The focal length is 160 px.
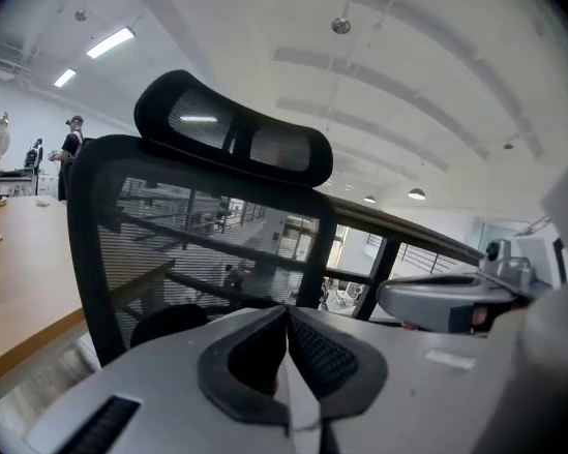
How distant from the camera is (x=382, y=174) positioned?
4.795m

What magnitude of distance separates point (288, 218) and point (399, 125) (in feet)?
14.462

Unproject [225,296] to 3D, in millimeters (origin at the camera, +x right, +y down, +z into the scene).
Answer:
(-108, 128, 263)

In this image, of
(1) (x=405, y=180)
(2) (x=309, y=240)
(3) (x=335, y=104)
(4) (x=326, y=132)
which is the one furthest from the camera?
(1) (x=405, y=180)

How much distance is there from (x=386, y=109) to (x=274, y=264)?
13.452 feet

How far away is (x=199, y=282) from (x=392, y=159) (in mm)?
5905

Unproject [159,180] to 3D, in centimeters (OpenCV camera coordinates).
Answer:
(-18.5, -7.1, 19.2)

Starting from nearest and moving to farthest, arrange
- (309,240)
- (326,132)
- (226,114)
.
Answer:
(226,114) < (309,240) < (326,132)

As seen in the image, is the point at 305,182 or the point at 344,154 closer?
the point at 305,182

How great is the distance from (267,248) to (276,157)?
0.611 feet

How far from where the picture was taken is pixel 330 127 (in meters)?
3.895

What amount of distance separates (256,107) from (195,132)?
3.130 meters

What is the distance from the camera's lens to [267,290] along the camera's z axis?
0.320 m

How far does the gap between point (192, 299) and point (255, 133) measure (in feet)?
1.079

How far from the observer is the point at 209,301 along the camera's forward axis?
0.242 metres

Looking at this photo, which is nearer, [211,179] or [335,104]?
[211,179]

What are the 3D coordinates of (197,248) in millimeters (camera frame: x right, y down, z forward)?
(-146, 36, 240)

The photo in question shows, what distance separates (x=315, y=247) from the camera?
1.251 feet

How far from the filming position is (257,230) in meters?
0.301

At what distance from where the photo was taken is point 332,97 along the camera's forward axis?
280.2cm

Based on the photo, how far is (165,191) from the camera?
0.657 feet

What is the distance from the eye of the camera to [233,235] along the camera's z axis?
276 mm

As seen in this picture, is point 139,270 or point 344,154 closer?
point 139,270
